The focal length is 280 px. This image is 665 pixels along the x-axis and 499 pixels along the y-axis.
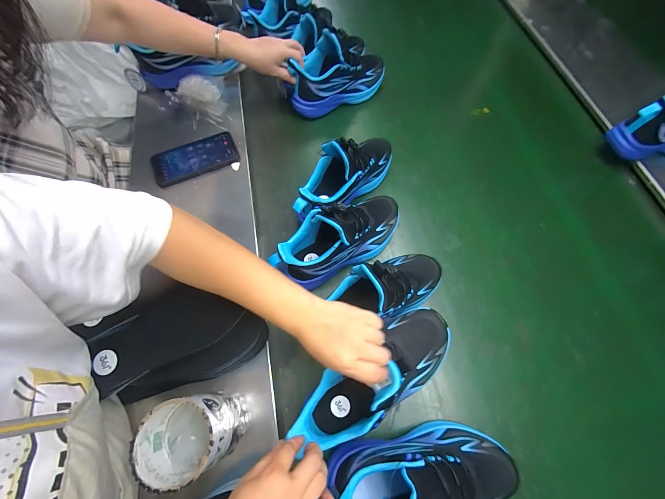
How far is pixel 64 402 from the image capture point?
0.196m

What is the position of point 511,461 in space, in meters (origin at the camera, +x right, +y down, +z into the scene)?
(0.229, 0.271, 0.359)

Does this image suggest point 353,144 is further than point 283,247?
Yes

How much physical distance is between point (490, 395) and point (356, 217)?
34.0cm

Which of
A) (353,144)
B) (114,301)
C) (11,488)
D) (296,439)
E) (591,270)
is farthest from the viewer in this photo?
(591,270)

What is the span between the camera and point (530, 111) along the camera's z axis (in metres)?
0.723

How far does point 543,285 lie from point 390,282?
0.331 meters

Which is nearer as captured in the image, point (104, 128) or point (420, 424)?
point (420, 424)

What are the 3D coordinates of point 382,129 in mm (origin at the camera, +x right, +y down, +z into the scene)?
(113, -271, 633)

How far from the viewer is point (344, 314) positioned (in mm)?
302

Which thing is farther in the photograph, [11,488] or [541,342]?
[541,342]

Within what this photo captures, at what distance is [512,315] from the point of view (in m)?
0.476

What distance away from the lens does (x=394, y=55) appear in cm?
77.3

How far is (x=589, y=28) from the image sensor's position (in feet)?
2.522

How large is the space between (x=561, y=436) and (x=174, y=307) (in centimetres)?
57.8

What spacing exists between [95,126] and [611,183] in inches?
49.88

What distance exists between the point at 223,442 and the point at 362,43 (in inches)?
32.95

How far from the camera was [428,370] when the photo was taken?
1.213 ft

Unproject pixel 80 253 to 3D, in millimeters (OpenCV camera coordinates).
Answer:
(-193, 3, 214)

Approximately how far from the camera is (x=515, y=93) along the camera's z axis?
0.769 meters

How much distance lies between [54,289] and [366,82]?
0.662m

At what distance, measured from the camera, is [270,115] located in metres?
0.642

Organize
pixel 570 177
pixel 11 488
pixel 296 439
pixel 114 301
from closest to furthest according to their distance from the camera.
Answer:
pixel 11 488 → pixel 114 301 → pixel 296 439 → pixel 570 177
